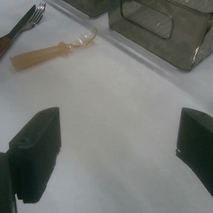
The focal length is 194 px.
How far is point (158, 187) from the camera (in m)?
0.165
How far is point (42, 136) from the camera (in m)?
0.072
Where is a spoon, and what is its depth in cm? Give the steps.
Position in the image: (52, 50)
Edge pixels: (13, 65), (95, 36)
Size in pixels = sqrt((95 - 13)^2 + (65 - 36)^2) = 87 px
Physical size: about 12.9 cm
Depth = focal length * physical size / size in pixels = 194 * 12.9 / 87 = 28.8 cm
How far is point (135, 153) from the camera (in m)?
0.184
